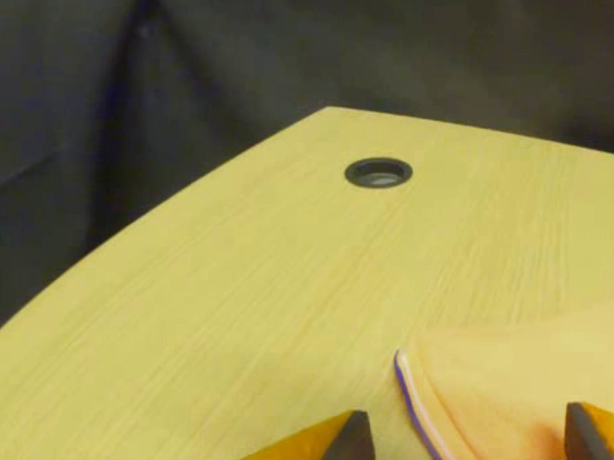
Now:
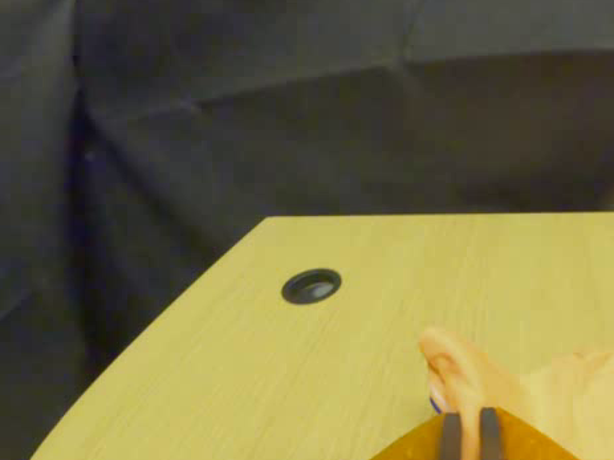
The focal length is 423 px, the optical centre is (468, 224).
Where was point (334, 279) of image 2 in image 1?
[403, 170]
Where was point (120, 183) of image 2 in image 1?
[168, 62]
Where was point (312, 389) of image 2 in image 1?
[376, 270]
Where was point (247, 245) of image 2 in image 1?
[308, 125]
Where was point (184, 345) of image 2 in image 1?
[225, 210]
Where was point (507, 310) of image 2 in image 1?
[587, 230]
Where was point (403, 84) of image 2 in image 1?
[507, 5]
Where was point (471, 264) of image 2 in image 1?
[550, 183]
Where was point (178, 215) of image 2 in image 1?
[225, 97]
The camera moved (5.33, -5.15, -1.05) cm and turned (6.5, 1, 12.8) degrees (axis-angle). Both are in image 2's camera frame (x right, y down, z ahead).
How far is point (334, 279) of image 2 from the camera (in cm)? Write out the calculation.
Same point in image 1: (403, 170)
Lens distortion: too large to triangulate
Estimated depth ≈ 35.5 cm
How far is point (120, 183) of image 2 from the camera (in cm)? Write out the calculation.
Same point in image 1: (168, 62)
Lens distortion: too large to triangulate
Estimated depth ≈ 60.9 cm
